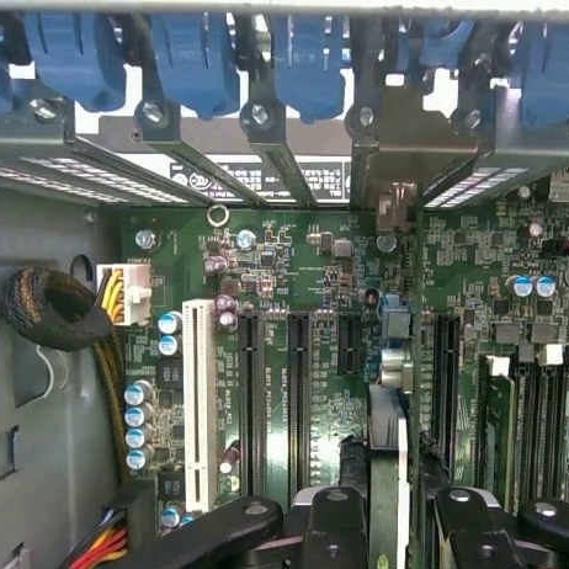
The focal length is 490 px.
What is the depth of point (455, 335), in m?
0.203
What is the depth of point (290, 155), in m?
0.107
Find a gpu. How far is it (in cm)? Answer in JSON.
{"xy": [389, 451], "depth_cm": 13.5}
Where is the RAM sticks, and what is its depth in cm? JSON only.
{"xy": [498, 431], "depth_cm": 18.9}
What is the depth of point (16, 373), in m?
0.150
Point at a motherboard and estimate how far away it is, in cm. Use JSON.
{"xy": [309, 258], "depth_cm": 20.3}
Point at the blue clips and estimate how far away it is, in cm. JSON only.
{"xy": [309, 63], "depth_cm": 7.8}
